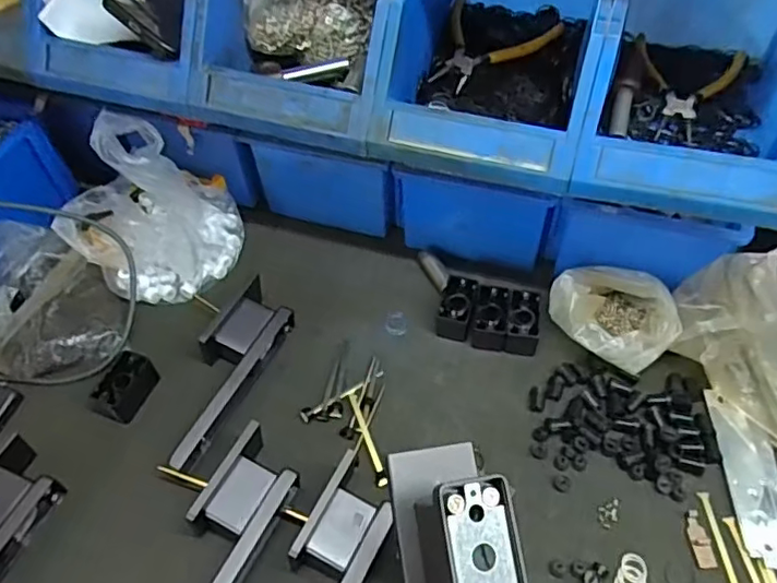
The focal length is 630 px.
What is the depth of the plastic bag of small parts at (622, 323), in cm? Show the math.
Opposite edges: (558, 275), (668, 348)
Real size ≈ 11.6 cm
Size in the image = √((668 - 558)² + (348 - 275)²) = 132 px
Distance = focal length × real size / size in the image = 630 × 11.6 / 132 = 55.4 cm
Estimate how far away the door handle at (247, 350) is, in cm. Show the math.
Opposite edges: (283, 306), (170, 467)
Real size ≈ 17.1 cm
Size in the image = √((283 - 170)² + (467 - 306)²) = 197 px
Distance = focal length × real size / size in the image = 630 × 17.1 / 197 = 54.7 cm
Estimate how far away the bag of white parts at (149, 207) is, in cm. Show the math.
Opposite edges: (90, 135), (238, 260)
Real size ≈ 18.3 cm
Size in the image = √((238 - 90)² + (260 - 135)²) = 194 px
Distance = focal length × real size / size in the image = 630 × 18.3 / 194 = 59.4 cm
